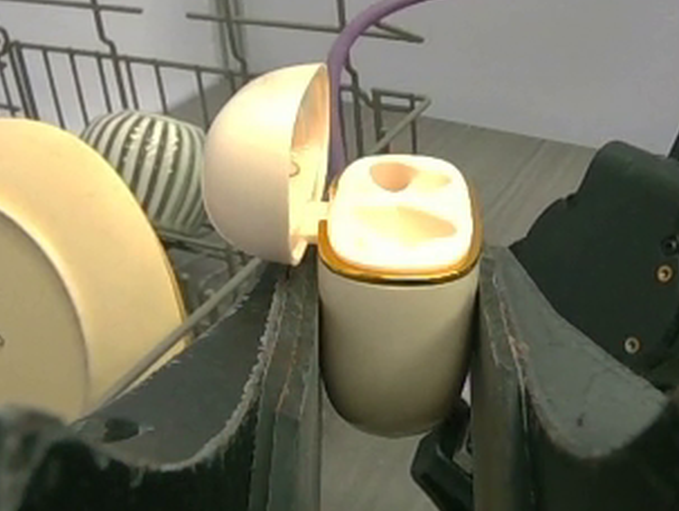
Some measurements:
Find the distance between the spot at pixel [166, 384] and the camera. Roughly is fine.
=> Maybe 9 centimetres.
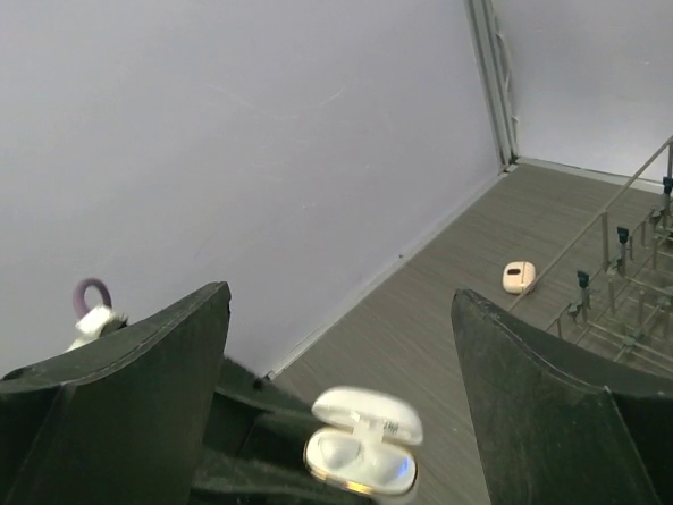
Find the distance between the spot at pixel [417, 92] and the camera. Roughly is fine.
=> Maybe 74 centimetres.
